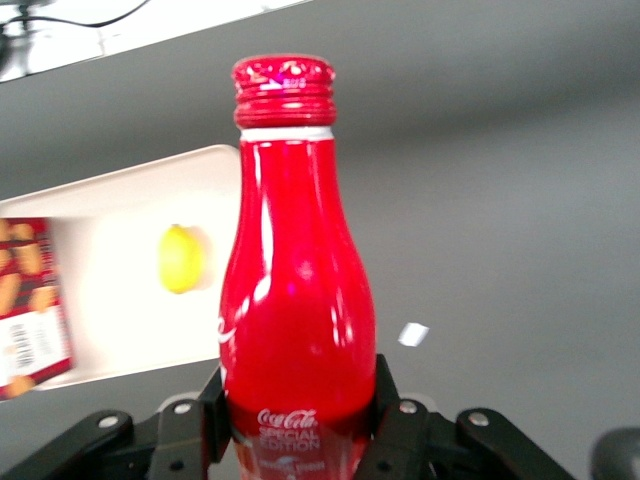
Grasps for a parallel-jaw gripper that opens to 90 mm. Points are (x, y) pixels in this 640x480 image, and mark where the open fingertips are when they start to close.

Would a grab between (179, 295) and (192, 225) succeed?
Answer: Yes

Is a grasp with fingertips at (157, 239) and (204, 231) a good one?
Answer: Yes

